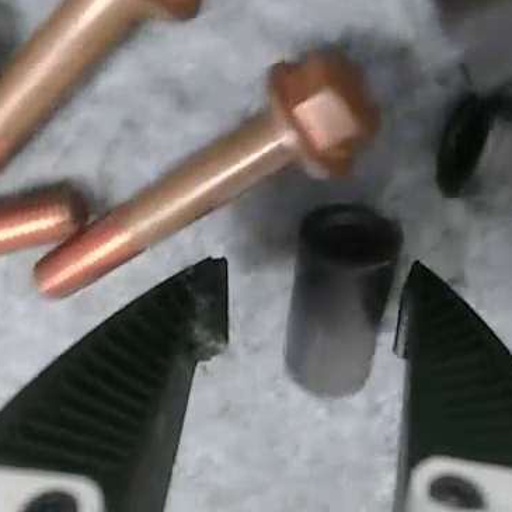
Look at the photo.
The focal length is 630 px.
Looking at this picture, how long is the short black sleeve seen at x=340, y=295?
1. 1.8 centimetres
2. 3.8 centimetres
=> 2
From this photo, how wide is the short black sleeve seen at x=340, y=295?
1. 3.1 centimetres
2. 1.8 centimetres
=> 2
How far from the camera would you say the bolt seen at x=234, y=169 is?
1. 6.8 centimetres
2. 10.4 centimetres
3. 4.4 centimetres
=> 2
